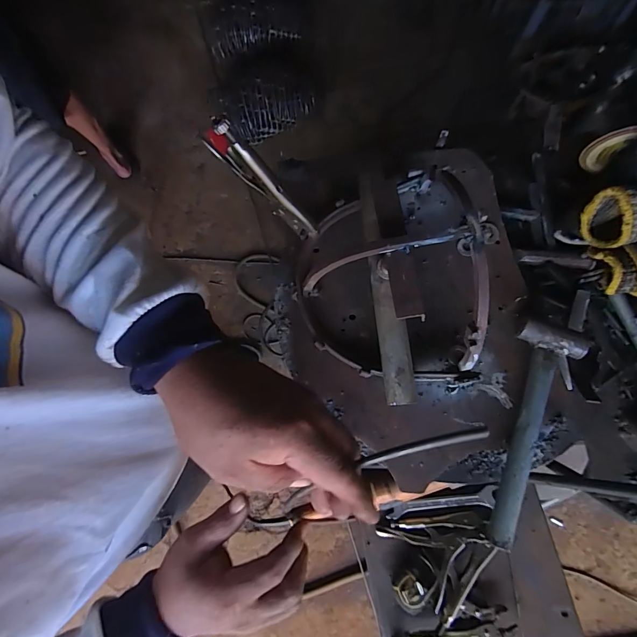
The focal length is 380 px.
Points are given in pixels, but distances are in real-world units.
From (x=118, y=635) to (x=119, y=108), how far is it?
186.8 centimetres

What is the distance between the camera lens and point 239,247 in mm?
1402

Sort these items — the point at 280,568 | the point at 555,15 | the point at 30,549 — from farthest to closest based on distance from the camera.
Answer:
the point at 555,15
the point at 280,568
the point at 30,549

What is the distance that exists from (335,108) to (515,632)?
1737 mm

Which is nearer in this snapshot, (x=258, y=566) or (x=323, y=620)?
(x=258, y=566)

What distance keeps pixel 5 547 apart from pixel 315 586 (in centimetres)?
112.3

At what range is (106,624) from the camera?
29.7 centimetres

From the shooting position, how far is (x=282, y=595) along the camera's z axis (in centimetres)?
29.2

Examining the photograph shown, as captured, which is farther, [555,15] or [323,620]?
[555,15]

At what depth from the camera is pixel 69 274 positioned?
240 mm

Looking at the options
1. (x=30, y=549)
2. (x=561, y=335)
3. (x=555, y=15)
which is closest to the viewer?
(x=30, y=549)

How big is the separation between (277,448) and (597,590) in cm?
139.6

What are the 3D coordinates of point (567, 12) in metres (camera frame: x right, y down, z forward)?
(0.940, -1.158, 1.444)

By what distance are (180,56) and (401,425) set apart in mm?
1825

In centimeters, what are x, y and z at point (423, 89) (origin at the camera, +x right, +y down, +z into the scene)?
(43.6, -95.5, 159.4)

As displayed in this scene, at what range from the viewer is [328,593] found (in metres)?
1.10

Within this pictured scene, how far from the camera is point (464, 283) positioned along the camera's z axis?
1.563ft

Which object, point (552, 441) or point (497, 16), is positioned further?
point (497, 16)

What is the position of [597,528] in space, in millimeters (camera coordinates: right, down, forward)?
(837, 628, 1145)

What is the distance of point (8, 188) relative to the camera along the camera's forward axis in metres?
0.23

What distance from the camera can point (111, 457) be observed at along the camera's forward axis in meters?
0.26

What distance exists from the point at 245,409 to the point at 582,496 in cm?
136.9

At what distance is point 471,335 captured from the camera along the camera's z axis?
36.6 cm
